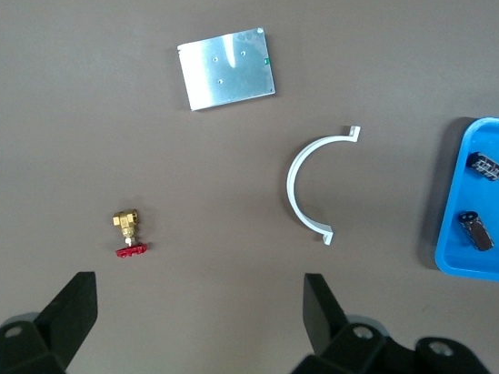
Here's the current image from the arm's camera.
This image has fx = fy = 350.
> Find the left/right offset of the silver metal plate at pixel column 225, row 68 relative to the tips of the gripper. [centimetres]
Right 1.5 cm.
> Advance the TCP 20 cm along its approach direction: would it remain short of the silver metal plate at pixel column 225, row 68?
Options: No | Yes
Yes
